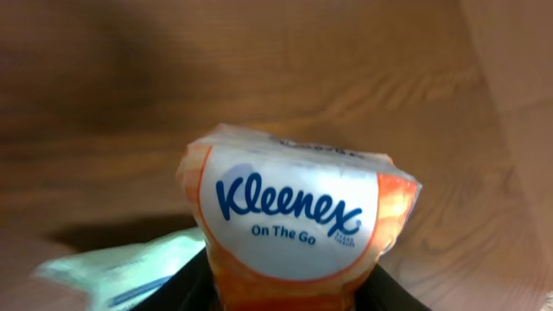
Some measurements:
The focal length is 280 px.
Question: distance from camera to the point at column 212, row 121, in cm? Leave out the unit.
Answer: 23.6

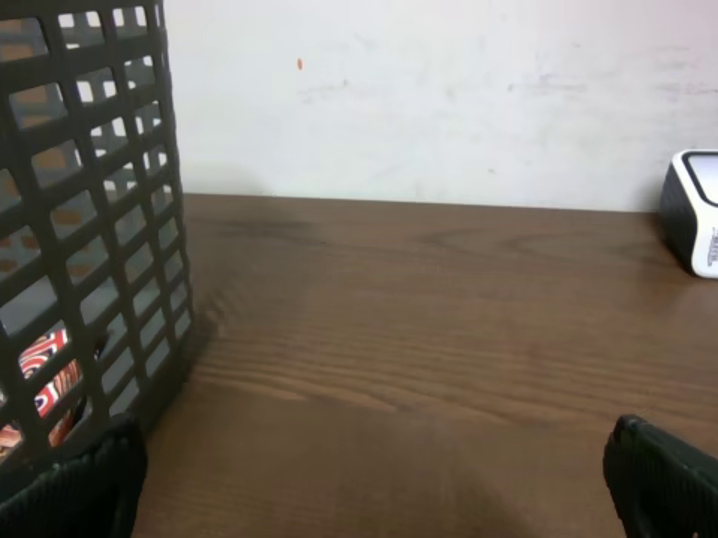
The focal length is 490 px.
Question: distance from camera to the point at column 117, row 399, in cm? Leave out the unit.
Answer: 26.7

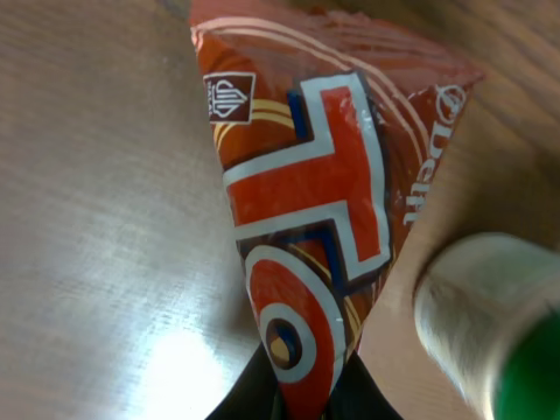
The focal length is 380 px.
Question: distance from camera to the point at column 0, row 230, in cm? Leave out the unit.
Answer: 14.6

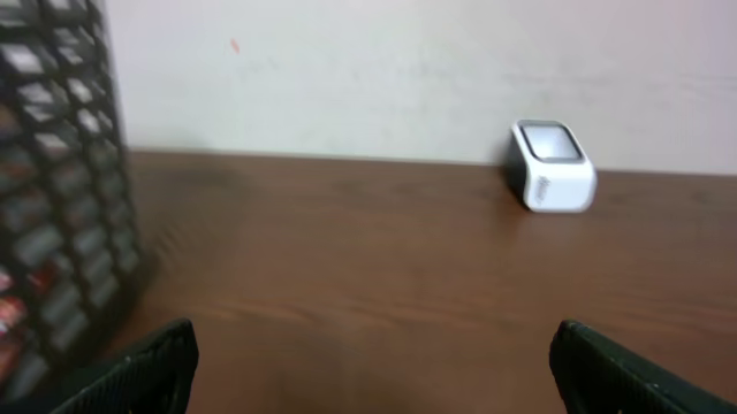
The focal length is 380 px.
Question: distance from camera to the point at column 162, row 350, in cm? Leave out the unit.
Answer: 8.0

